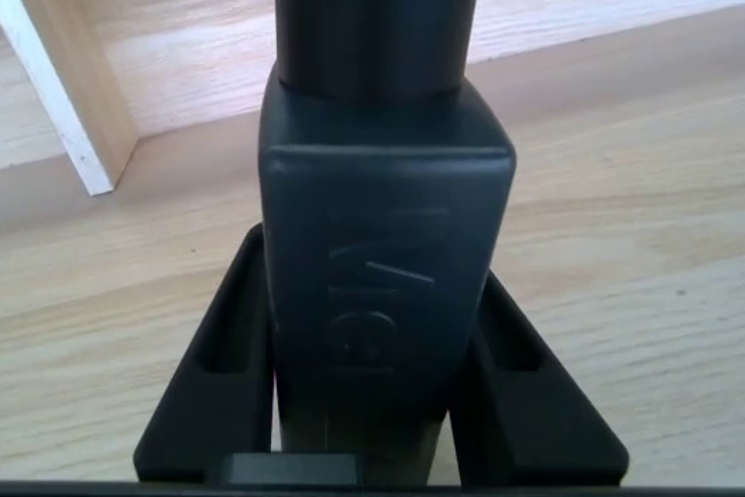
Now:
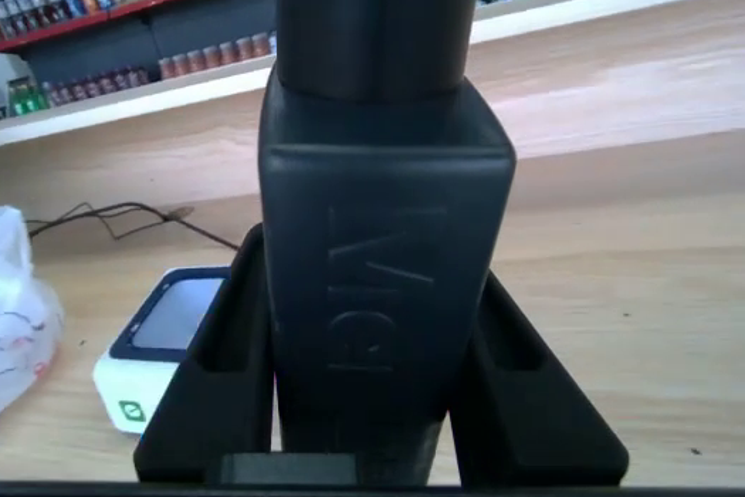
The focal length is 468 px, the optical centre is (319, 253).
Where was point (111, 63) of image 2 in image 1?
out of view
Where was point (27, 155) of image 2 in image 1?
out of view
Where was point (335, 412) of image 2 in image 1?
on the gripper
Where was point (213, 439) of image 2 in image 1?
on the gripper
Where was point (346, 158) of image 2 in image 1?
on the gripper
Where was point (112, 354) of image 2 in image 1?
out of view
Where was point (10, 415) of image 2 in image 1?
out of view
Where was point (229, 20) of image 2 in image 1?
out of view
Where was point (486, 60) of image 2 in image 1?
out of view
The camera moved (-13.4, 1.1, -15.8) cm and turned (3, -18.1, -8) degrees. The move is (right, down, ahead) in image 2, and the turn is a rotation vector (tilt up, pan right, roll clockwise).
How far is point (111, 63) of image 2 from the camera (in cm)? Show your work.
In image 1: out of view, so can't triangulate
Depth by eye ≈ 223.1 cm
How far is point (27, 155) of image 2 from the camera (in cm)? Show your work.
In image 1: out of view, so can't triangulate
Depth by eye ≈ 73.5 cm
